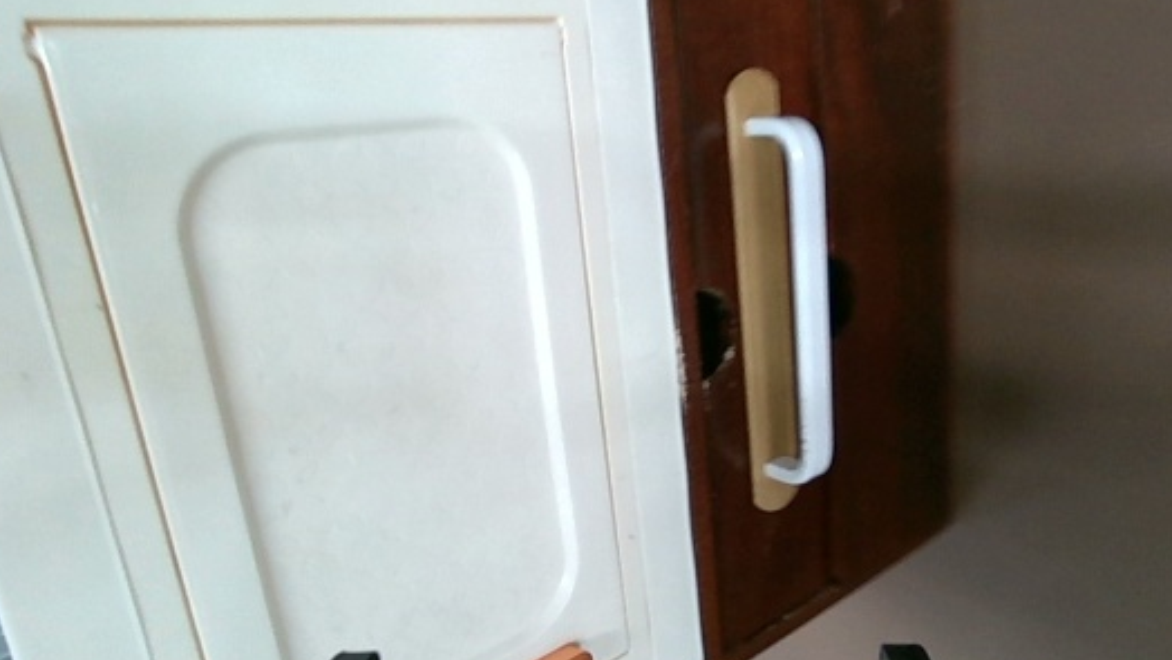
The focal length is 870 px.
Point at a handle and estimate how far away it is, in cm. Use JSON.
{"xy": [799, 139], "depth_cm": 36.5}
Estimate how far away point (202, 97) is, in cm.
24.1
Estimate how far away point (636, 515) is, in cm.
38.3
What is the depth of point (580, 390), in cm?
35.0
